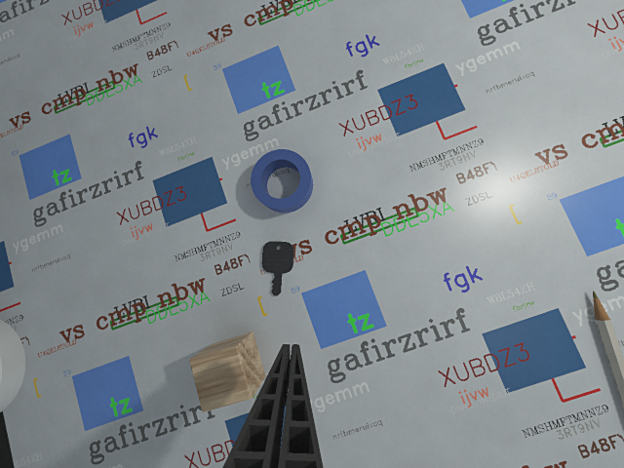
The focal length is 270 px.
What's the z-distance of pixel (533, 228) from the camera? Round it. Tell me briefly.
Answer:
21 cm, roughly.
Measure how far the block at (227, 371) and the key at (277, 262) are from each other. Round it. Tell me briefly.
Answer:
Just about 9 cm.
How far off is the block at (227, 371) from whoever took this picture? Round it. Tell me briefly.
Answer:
Around 19 cm.
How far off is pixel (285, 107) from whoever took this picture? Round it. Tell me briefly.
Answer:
Depth: 24 cm.
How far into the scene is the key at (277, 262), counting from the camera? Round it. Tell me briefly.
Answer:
Close to 22 cm.
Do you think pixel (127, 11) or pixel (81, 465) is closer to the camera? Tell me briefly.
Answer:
Pixel (81, 465), I think.
